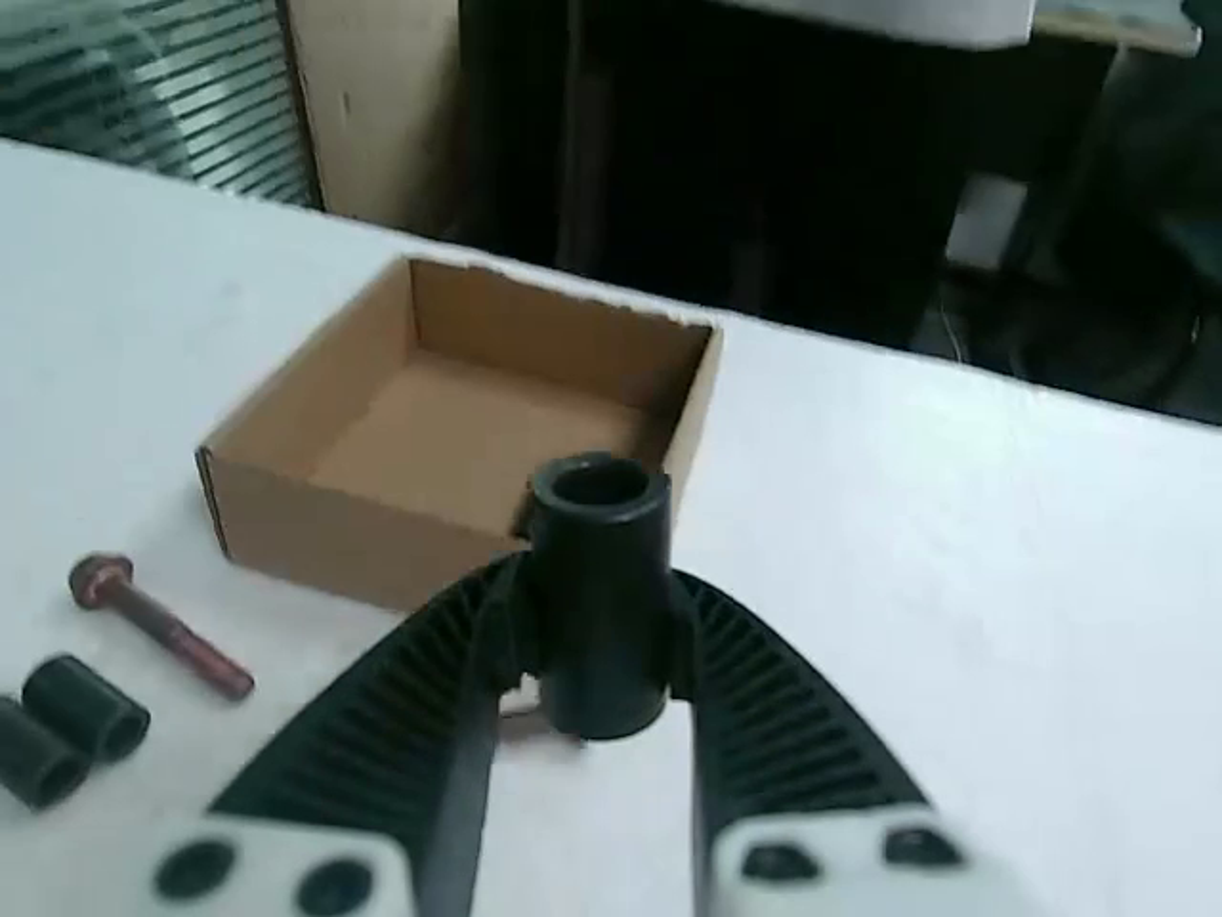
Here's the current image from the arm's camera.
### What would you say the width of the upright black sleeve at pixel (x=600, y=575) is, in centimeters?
2.2 cm

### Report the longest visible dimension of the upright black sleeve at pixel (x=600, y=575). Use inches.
1.8 in

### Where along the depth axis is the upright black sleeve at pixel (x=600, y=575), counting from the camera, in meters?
0.121 m

